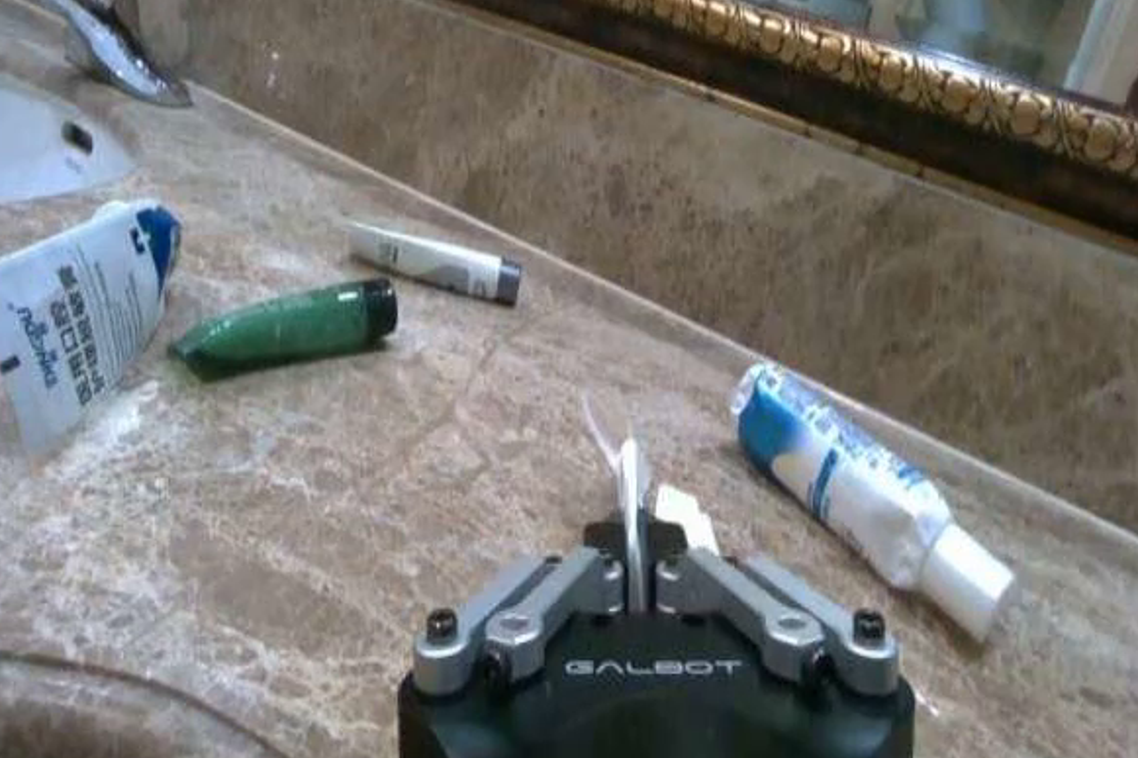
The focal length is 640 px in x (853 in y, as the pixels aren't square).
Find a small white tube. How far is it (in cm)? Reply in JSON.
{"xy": [451, 267], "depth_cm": 41.9}
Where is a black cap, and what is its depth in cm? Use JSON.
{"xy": [379, 290], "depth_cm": 33.2}
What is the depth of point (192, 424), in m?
0.255
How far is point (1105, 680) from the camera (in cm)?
28.2
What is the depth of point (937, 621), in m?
0.284
